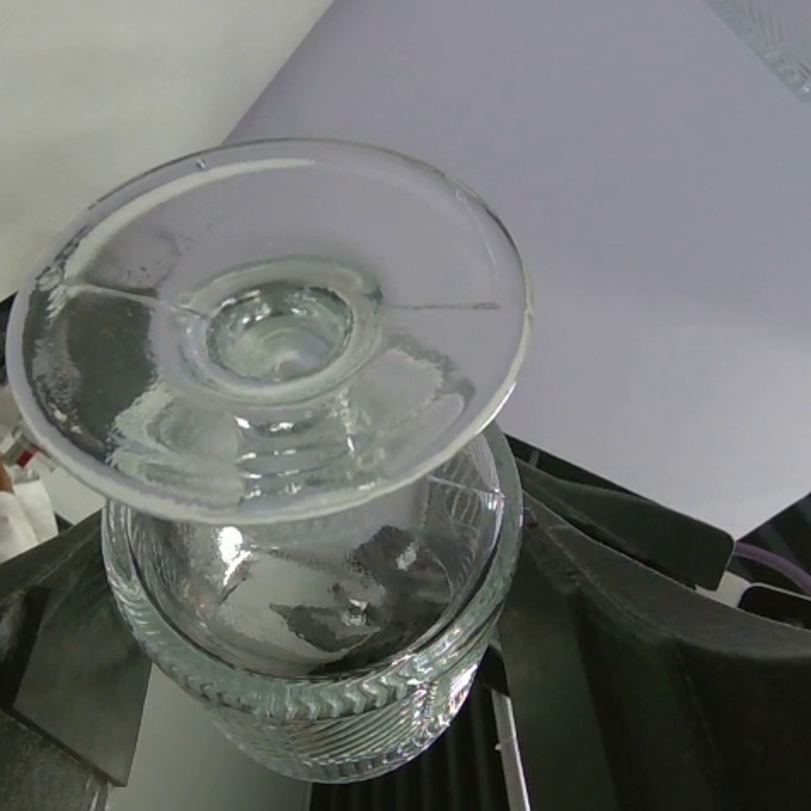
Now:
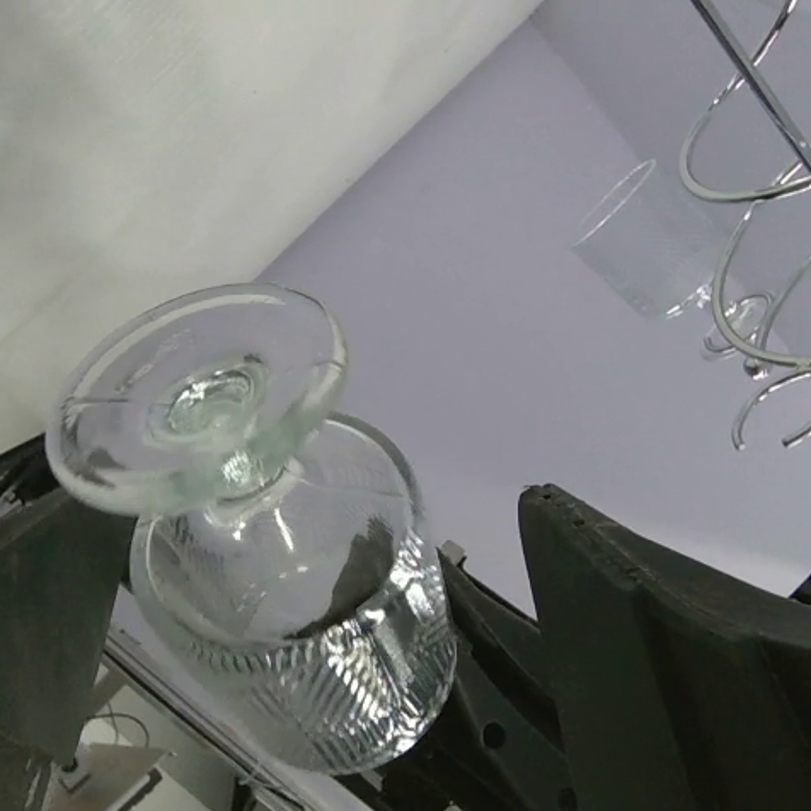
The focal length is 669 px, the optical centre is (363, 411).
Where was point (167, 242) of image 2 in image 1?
[54, 52]
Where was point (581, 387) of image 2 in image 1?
[706, 162]
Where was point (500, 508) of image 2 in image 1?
[592, 311]
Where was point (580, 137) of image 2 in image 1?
out of view
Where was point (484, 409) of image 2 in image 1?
[580, 196]
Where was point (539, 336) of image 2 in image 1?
[656, 97]
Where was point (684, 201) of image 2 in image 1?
out of view
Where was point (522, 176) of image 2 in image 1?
out of view
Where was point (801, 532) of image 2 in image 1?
out of view
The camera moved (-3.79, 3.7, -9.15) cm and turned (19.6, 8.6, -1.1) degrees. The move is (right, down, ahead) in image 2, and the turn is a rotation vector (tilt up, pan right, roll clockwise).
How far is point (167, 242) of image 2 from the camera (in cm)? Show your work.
In image 1: (54, 52)
Lens distortion: small
Without the rotation = (54, 52) rotated by (-19.6, -8.6, 1.1) degrees = (-28, 287)
Shift in x = -28 - 167 = -195 px
Pixels from centre = -28 - 363 = -391 px
Depth = (focal length * move right - pixels from centre * move ahead) / shift = (669 * (-3.79) - (-391) * (-9.15)) / (-195) = (-2535.51 - 3577.65) / (-195) = -6113.16 / (-195) = 31.3 cm
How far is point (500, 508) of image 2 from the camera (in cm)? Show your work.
In image 1: (592, 311)
Lens distortion: small
Without the rotation = (592, 311) rotated by (-19.6, -8.6, 1.1) degrees = (485, 545)
Shift in y = 545 - 508 = 37 px
Pixels from centre = 545 - 411 = 134 px
Depth = (focal length * move down - pixels from centre * move ahead) / shift = (669 * 3.7 - 134 * (-9.15)) / 37 = (2475.3 - (-1226.1)) / 37 = 3701.4 / 37 = 100.0 cm
